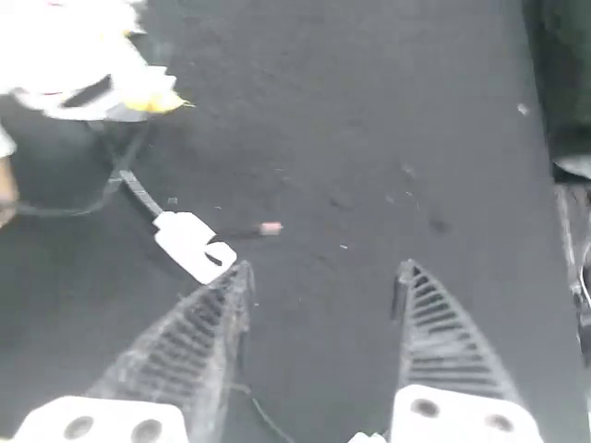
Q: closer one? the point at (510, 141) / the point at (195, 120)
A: The point at (195, 120)
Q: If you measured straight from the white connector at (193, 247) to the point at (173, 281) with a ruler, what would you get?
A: 28 mm
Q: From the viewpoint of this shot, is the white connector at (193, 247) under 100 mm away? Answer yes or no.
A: No
